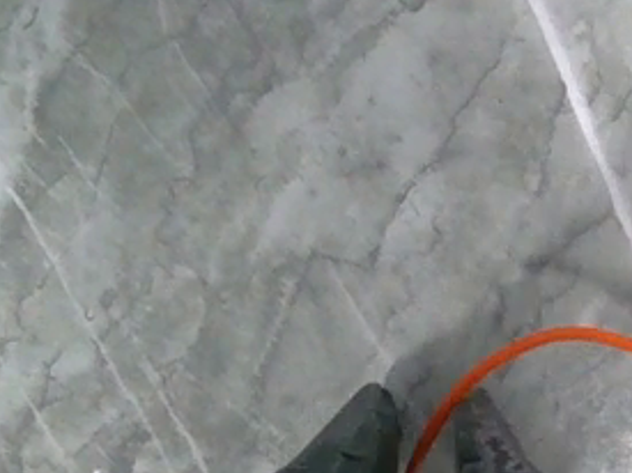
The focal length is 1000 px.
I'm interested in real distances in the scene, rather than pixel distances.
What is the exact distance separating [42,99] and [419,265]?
0.06m

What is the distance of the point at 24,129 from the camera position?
151 millimetres

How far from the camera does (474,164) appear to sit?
0.470 ft

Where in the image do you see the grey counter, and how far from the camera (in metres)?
(185, 76), 0.146 metres

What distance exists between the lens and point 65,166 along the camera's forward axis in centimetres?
15.1

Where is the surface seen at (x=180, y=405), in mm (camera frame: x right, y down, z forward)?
(-20, 26, 156)

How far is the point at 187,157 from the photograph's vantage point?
14.8 centimetres

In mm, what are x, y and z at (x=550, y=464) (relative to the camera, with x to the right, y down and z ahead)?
(37, 36, 150)

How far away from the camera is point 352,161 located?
14.6cm

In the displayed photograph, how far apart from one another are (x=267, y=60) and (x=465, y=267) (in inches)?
1.62

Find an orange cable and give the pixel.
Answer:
[575, 336]

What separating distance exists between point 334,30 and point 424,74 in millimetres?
14

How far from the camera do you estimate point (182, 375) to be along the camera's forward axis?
155 mm

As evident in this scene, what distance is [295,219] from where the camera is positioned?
5.83 inches

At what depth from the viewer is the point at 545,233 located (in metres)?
0.14
